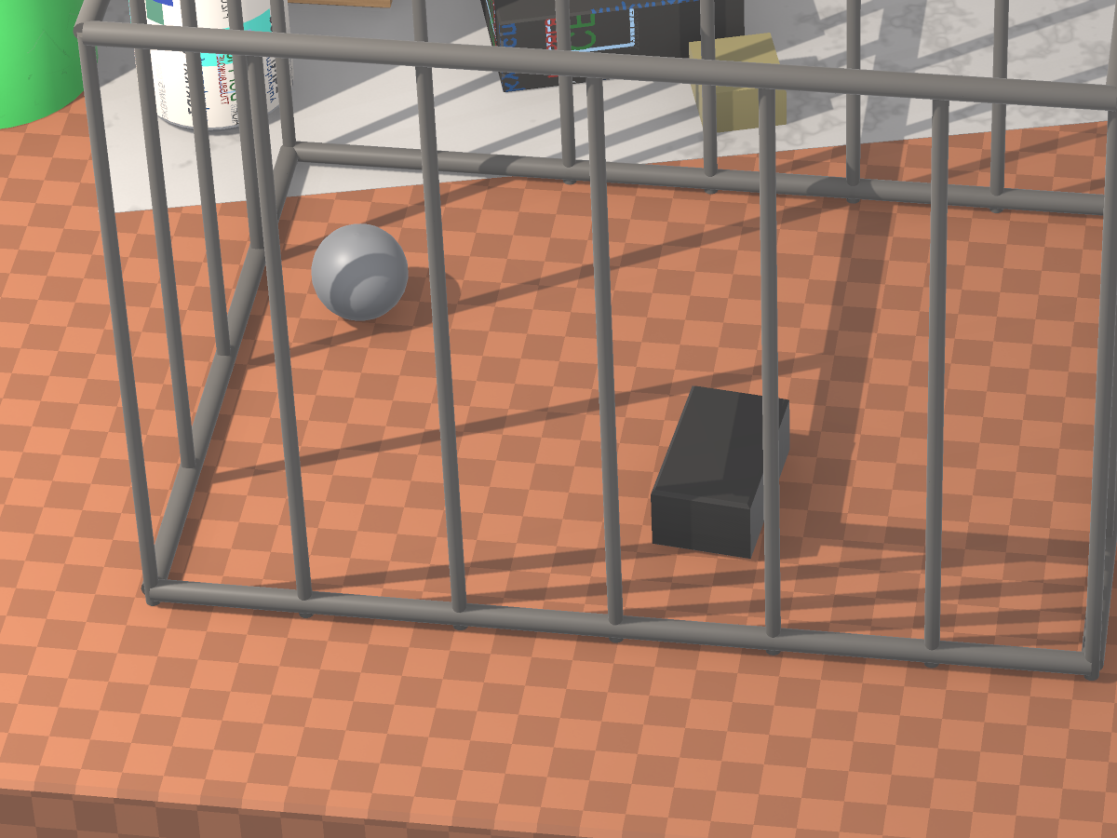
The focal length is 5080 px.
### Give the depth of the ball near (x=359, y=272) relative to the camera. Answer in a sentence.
The estimated depth of the ball near (x=359, y=272) from the camera is 5.3 ft.

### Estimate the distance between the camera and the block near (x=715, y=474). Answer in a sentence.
In this image, the depth of the block near (x=715, y=474) is roughly 5.1 ft.

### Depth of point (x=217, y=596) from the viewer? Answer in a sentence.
From where the picture was taken, point (x=217, y=596) is about 5.0 ft away.

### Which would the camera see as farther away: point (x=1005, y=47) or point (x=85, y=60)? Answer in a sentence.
Of point (x=1005, y=47) and point (x=85, y=60), the more distant from the viewpoint is point (x=1005, y=47).

